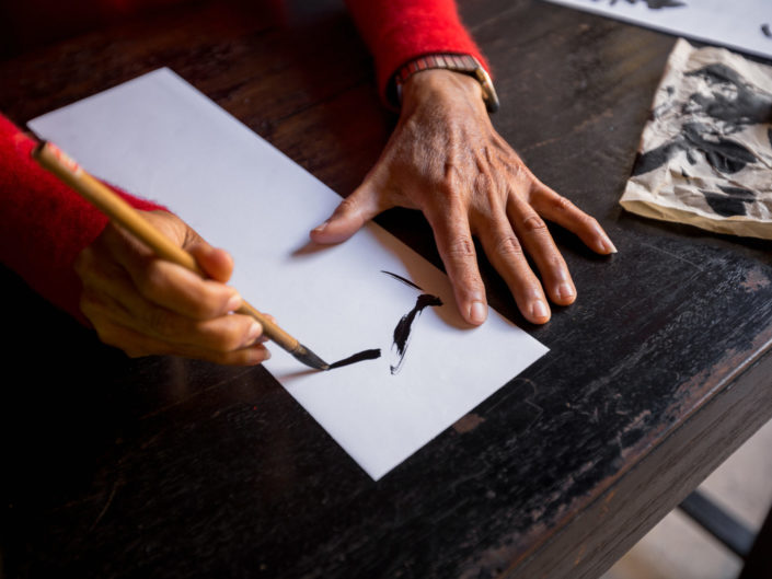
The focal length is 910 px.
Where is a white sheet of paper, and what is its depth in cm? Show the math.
Position in the image: (300, 275)
Edges: (94, 95), (467, 410)
Size in the image = √((467 - 94)² + (410 - 95)²) = 488 px
Real size ≈ 34.1 cm
Distance from the camera = focal length · real size / size in the image = 910 · 34.1 / 488 = 63.6 cm
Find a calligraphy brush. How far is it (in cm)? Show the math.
Position in the image: (154, 238)
Edges: (36, 148), (327, 369)
Size in the image = √((327 - 36)² + (369 - 148)²) = 365 px
Real size ≈ 18.4 cm
Distance from the camera = focal length · real size / size in the image = 910 · 18.4 / 365 = 45.9 cm
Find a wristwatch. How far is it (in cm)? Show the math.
Position in the image: (453, 66)
Edges: (403, 66), (492, 82)
Size in the image = √((492 - 403)² + (82 - 66)²) = 90 px
Real size ≈ 7.6 cm
Distance from the camera = focal length · real size / size in the image = 910 · 7.6 / 90 = 76.8 cm
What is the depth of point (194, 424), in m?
0.546
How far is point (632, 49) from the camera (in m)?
0.818
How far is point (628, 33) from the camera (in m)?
0.840
